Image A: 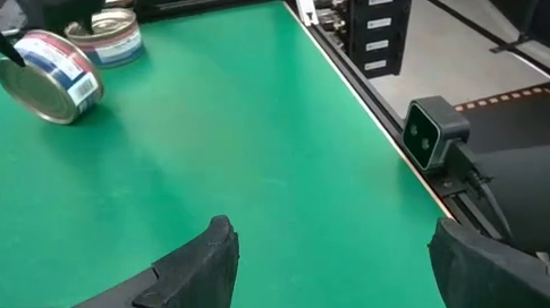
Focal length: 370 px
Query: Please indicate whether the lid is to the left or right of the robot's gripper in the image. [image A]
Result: Left
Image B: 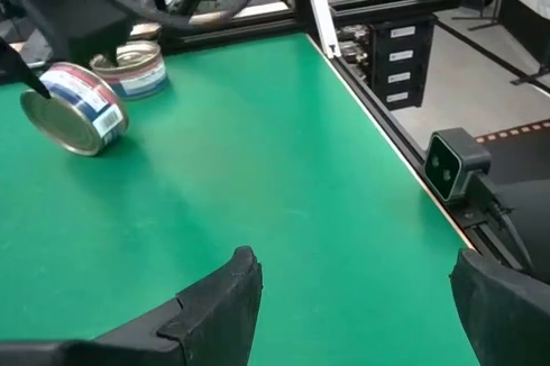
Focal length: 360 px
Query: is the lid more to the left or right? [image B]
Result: Left
